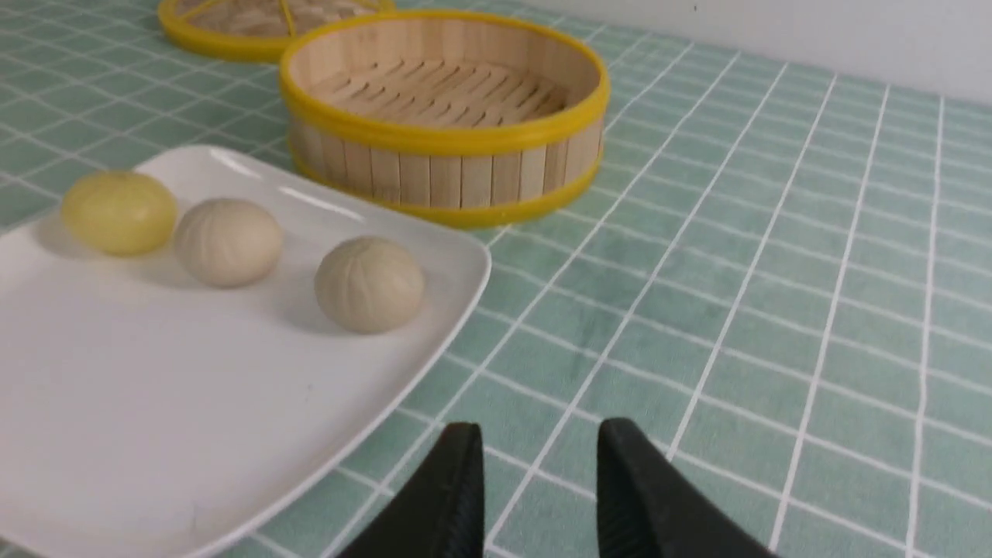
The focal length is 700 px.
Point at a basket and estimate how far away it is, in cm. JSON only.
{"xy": [446, 101], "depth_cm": 52.5}
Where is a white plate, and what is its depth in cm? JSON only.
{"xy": [191, 394], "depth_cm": 31.3}
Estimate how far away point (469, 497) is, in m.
0.093
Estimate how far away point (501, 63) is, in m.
0.576
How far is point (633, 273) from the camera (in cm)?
41.0
